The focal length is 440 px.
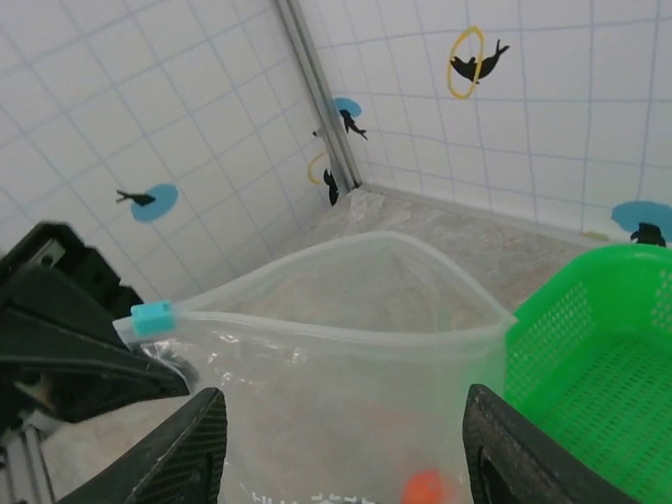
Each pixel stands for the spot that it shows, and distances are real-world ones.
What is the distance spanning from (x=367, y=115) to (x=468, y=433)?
2.621 ft

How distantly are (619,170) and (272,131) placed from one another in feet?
1.880

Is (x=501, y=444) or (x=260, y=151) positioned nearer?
(x=501, y=444)

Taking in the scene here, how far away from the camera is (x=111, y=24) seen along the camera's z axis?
0.624 m

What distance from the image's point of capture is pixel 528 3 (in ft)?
1.648

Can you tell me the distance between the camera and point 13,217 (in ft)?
2.002

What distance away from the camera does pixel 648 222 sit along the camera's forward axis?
1.846 ft

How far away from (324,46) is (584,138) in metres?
0.471

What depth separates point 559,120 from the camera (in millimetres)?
564

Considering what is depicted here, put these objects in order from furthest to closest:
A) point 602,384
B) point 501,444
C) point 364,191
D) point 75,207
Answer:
point 364,191, point 75,207, point 602,384, point 501,444

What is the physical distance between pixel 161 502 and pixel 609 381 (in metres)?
0.496

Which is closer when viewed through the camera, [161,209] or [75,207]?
[75,207]

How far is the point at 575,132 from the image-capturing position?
0.559m

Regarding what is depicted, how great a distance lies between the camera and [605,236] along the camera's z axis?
2.034 feet

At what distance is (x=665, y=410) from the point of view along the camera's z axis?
16.09 inches

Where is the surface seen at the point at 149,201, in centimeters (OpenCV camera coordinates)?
(-30.8, -8.3, 72.8)

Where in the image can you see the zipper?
(343,327)

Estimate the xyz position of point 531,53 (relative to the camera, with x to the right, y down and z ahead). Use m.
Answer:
(0.239, -0.243, 0.536)
